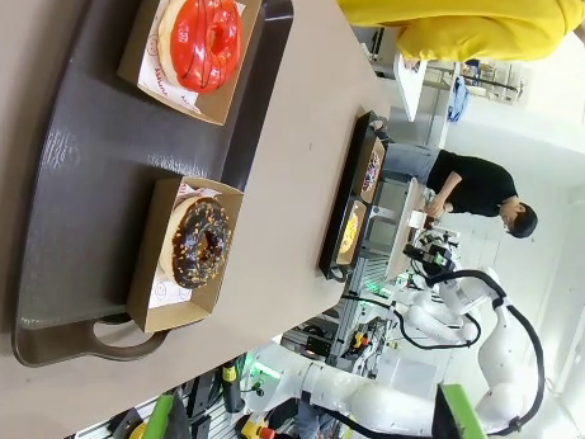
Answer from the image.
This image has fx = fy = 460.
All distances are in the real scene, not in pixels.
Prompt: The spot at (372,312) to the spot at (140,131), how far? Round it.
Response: The spot at (372,312) and the spot at (140,131) are 267 centimeters apart.

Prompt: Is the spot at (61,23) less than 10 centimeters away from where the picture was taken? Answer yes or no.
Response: no

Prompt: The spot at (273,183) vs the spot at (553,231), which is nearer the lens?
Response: Between the spot at (273,183) and the spot at (553,231), the one that comes first in depth is the spot at (273,183).

